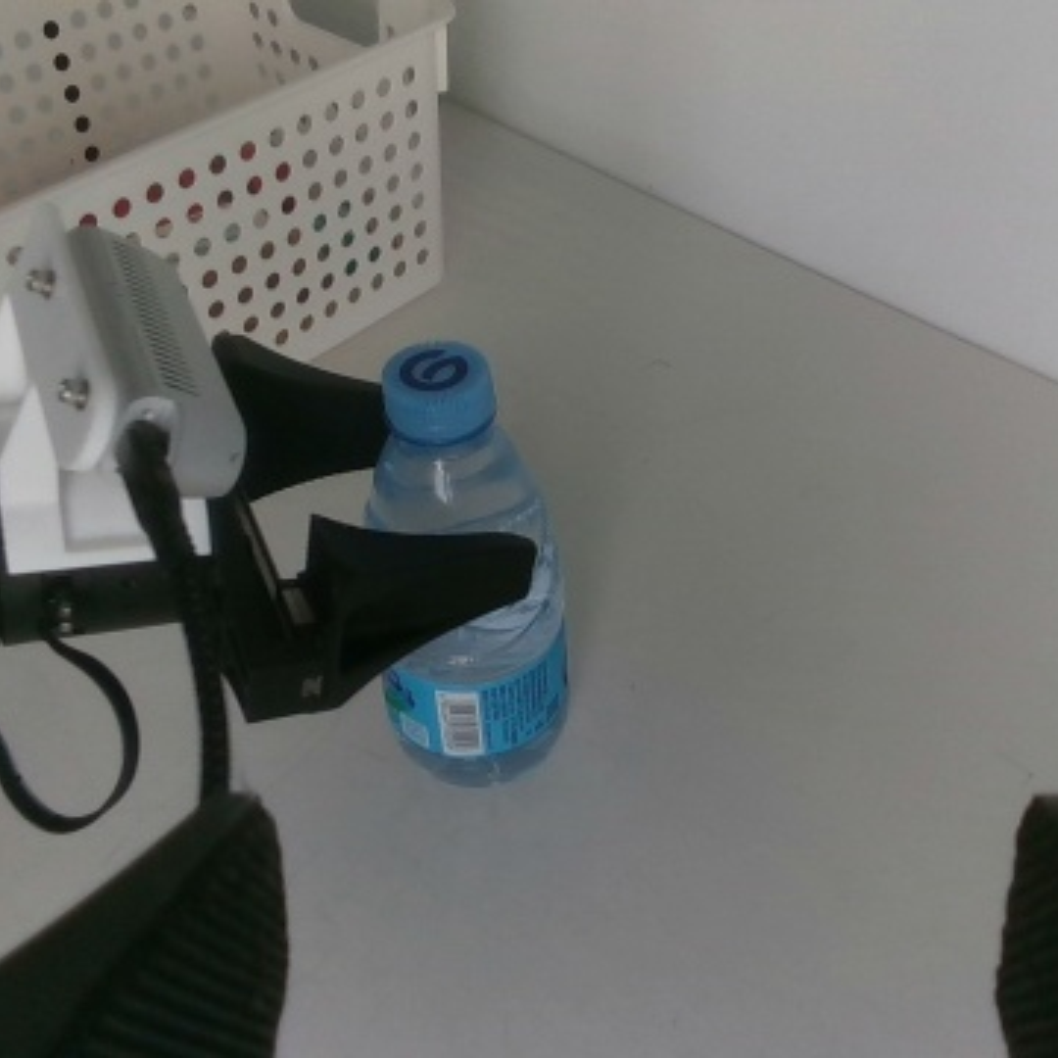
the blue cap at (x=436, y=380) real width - 3.1cm
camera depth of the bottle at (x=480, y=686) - 42.9cm
